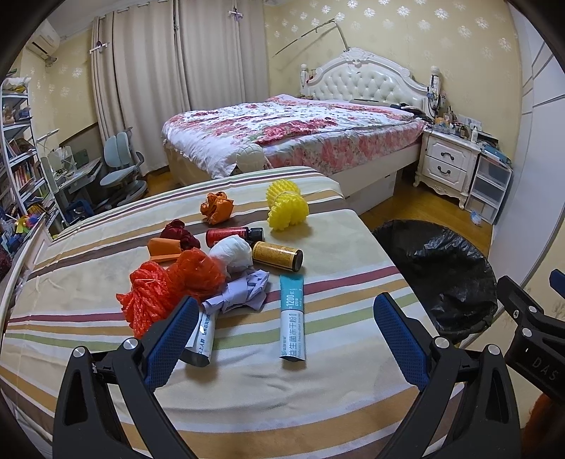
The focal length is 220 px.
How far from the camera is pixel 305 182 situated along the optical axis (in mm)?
401

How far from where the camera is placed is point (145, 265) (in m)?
0.18

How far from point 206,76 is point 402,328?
3172 mm

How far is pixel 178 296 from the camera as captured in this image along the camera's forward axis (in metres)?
0.17

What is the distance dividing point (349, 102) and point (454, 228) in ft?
5.00

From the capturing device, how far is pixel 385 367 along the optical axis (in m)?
0.14

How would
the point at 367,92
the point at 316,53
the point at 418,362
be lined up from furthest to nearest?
the point at 316,53, the point at 367,92, the point at 418,362

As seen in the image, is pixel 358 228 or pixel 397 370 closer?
pixel 397 370

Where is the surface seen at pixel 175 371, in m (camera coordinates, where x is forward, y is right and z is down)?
(0.142, -0.094, 0.114)

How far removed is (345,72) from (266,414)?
2.84m

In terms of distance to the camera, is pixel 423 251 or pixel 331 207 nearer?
pixel 331 207

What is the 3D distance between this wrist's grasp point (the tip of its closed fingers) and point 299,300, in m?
0.07

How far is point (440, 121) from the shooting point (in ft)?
4.53

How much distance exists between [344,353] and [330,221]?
0.603 ft

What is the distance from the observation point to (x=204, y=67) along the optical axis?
2.03 metres

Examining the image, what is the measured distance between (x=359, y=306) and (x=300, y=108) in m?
1.71

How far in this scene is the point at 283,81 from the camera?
2764 millimetres

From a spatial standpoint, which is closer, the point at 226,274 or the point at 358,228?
the point at 226,274

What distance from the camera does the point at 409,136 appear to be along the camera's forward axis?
127.4cm

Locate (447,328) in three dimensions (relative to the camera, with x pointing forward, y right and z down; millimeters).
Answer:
(313, 323, 182)

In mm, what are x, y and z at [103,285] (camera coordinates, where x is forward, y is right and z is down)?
(218, -254, 67)

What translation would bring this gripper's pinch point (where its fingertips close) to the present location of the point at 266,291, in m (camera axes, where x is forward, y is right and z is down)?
(0.079, -0.019, 0.018)

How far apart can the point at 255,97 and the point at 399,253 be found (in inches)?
127.01

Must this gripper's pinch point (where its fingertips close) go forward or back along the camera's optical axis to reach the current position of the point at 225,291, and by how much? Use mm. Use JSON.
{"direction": "forward", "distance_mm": 52}

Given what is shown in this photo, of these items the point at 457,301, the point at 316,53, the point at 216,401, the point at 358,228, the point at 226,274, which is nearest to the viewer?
the point at 216,401

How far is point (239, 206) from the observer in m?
0.34

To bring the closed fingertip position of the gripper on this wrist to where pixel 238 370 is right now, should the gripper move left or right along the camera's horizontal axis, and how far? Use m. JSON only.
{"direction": "left", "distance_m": 0.037}
